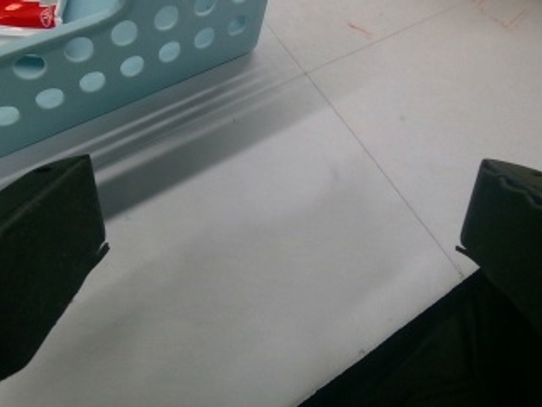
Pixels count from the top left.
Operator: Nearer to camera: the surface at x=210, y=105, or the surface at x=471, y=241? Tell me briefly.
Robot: Looks like the surface at x=471, y=241.
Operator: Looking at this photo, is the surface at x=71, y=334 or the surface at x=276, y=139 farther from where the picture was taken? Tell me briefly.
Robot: the surface at x=276, y=139
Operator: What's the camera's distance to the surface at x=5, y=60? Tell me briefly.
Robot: The camera is 98 mm from the surface at x=5, y=60.
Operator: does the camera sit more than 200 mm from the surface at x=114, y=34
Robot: No
